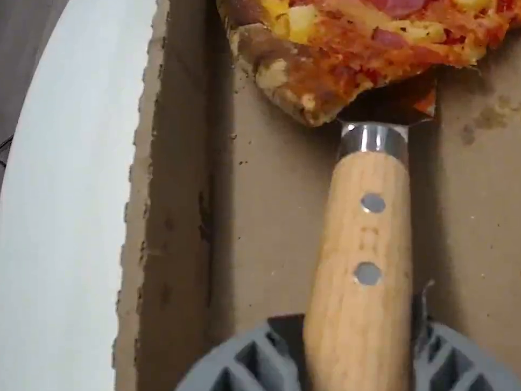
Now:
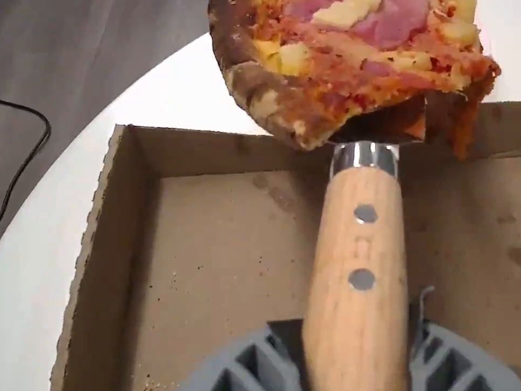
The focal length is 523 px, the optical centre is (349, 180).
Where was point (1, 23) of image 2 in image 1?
out of view
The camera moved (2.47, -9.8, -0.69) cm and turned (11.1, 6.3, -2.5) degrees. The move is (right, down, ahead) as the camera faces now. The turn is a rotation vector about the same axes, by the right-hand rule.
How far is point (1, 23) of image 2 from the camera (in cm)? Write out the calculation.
Same point in image 1: out of view, so can't triangulate
Estimated depth ≈ 176.1 cm
